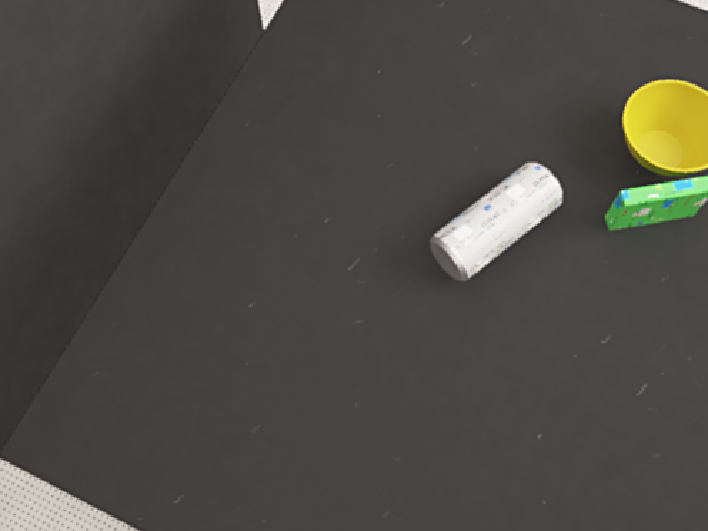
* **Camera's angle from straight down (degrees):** 21 degrees
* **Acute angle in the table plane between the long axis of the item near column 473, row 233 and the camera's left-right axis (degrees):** 39 degrees
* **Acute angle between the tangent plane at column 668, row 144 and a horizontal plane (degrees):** 0 degrees
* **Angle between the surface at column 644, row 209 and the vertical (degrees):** 1 degree
